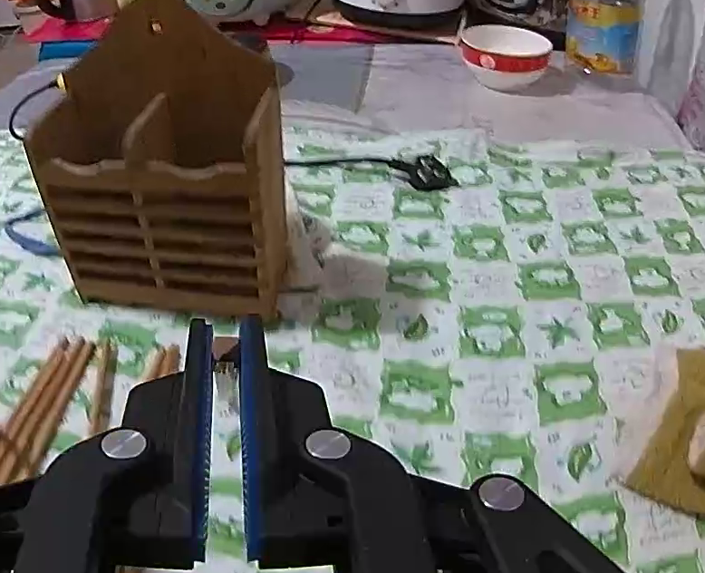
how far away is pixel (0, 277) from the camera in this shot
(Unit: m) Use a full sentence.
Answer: Pixel (0, 277) sits 0.37 m from the camera.
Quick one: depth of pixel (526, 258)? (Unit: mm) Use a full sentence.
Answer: The camera is separated from pixel (526, 258) by 409 mm.
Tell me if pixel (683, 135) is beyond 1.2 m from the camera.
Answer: no
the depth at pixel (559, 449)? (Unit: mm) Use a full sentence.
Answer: The camera is separated from pixel (559, 449) by 289 mm.
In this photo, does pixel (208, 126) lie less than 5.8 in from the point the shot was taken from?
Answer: no
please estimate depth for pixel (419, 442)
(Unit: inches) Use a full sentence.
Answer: Pixel (419, 442) has a depth from the camera of 12 in.
